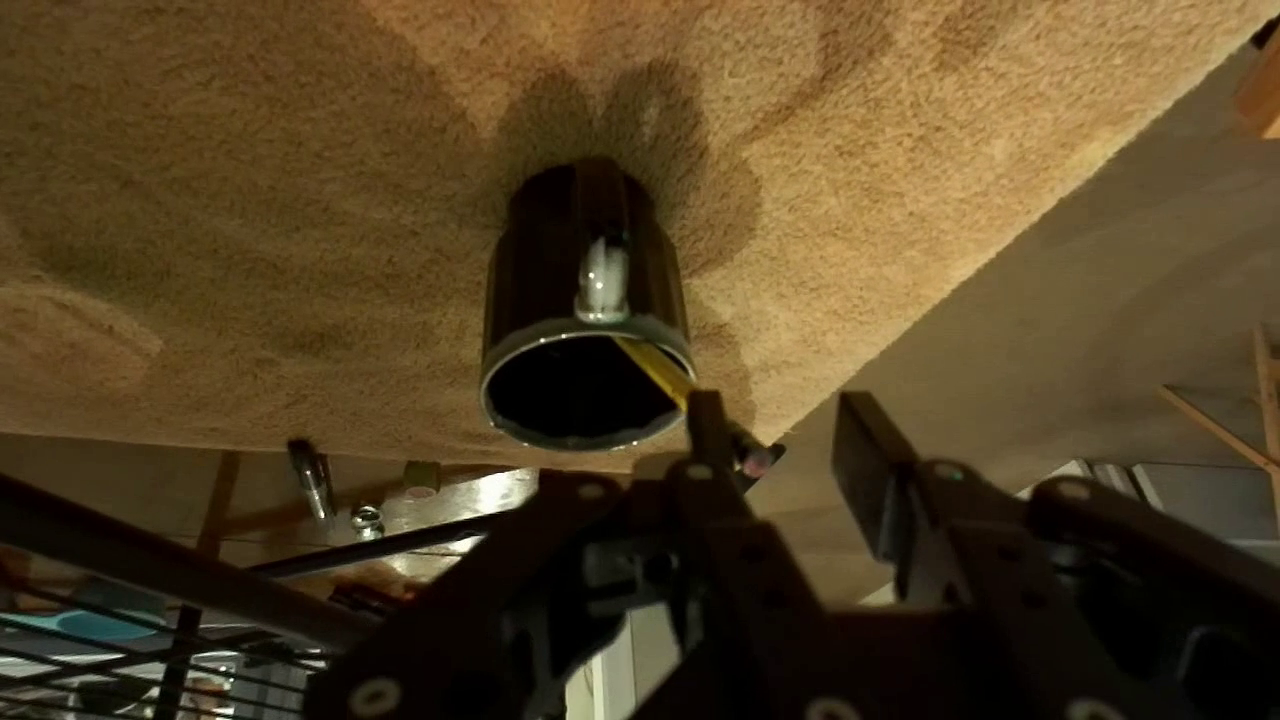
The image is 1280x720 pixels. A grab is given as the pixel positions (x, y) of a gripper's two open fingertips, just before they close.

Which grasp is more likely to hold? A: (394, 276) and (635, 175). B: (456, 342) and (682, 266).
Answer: B

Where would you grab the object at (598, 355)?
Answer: [[465, 360], [699, 280]]

